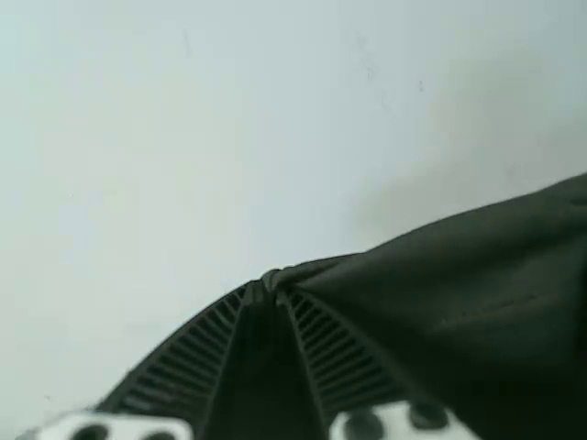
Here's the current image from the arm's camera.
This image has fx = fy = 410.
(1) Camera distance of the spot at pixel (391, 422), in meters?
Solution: 0.075 meters
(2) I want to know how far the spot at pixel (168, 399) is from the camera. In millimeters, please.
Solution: 86 millimeters
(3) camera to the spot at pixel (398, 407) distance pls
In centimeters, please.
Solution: 7.7 centimeters
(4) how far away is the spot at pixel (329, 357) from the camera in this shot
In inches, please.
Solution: 3.8 inches
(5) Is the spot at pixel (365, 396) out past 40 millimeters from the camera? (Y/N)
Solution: Y
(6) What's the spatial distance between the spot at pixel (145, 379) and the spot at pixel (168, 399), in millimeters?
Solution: 7 millimeters
